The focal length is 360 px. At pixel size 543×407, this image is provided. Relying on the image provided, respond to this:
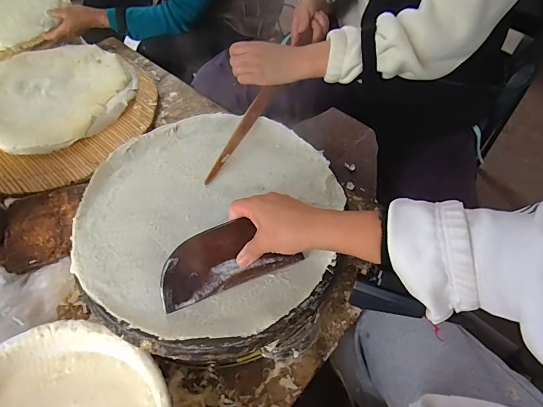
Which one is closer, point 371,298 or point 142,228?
point 371,298

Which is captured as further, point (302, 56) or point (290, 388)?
point (302, 56)

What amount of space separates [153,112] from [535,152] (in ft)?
4.336

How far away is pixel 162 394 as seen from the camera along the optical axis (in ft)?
1.376

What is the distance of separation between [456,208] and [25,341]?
0.523 m

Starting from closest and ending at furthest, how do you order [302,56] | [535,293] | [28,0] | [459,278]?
[535,293] < [459,278] < [302,56] < [28,0]

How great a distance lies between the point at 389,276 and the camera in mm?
339

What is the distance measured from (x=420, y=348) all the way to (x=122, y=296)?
15.91 inches

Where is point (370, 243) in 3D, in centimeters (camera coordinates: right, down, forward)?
(9.4, 3.8, 34.8)

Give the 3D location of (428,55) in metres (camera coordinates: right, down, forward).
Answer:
(0.223, -0.210, 0.517)

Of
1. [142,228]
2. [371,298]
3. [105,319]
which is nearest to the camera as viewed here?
[371,298]

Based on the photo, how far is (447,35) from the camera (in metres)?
0.491

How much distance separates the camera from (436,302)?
32.1cm

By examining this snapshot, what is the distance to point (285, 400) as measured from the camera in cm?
50.7

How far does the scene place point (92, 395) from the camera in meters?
0.466

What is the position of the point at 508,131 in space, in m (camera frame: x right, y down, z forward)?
(0.914, -0.278, 1.404)

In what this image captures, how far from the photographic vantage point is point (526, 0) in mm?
1074

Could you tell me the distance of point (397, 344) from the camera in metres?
0.517

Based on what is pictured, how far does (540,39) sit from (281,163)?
648mm

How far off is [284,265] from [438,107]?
42.6 centimetres

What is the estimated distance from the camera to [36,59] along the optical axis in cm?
88.1

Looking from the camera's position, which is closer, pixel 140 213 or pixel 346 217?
pixel 346 217

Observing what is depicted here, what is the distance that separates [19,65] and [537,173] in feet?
5.358
